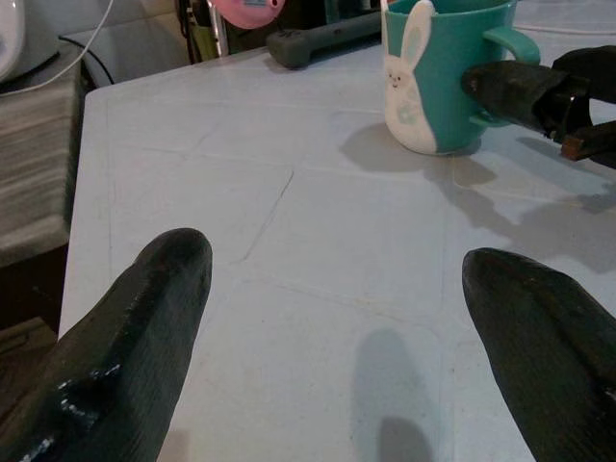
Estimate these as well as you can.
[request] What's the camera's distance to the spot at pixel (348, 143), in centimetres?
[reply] 31.1 cm
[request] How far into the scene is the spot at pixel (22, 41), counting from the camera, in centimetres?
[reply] 52.5 cm
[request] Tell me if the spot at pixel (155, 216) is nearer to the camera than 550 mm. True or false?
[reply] true
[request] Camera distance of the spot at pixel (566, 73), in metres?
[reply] 0.174 m
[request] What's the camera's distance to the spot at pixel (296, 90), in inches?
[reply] 16.5 in
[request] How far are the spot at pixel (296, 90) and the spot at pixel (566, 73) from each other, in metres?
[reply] 0.289 m
